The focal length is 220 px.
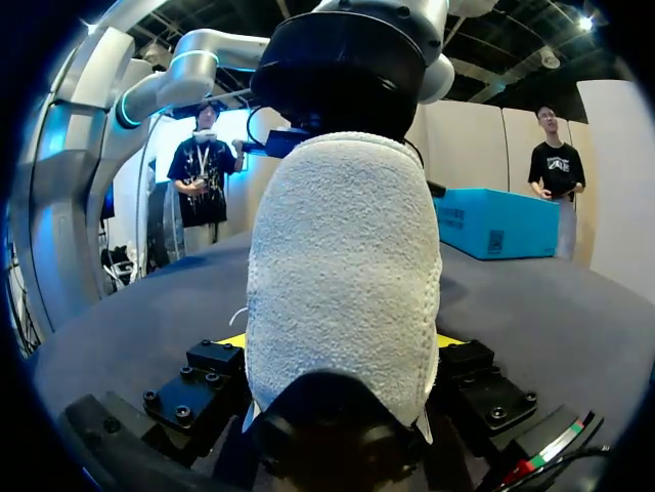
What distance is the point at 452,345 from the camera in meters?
0.085

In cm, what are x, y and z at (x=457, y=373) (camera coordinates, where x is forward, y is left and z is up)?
(6.8, -4.7, -4.9)

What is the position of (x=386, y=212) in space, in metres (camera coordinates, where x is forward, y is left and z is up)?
(0.065, -0.014, 0.012)

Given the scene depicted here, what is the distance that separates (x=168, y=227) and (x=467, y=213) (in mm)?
2593

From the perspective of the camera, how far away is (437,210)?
555 mm

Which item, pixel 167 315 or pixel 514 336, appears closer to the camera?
pixel 514 336

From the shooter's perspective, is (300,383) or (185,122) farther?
(185,122)

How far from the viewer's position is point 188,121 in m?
1.441

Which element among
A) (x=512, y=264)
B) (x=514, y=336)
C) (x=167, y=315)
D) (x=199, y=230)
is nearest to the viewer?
(x=514, y=336)

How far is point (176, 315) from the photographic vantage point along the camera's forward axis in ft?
0.584

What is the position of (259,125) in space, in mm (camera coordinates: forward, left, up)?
(1742, 805, 1244)

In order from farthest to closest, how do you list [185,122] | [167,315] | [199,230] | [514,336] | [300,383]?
[185,122] → [199,230] → [167,315] → [514,336] → [300,383]

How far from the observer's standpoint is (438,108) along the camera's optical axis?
1.522 metres

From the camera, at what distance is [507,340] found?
13.4cm

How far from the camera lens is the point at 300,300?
0.201 ft

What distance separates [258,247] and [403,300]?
0.169 feet

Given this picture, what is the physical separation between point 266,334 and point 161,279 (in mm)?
352

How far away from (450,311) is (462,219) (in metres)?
0.309

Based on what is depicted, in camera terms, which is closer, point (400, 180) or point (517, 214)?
point (400, 180)

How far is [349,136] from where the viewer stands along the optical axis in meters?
0.069

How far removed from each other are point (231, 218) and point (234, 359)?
213.5cm

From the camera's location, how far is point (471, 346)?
80mm

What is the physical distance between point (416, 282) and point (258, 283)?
0.170 feet
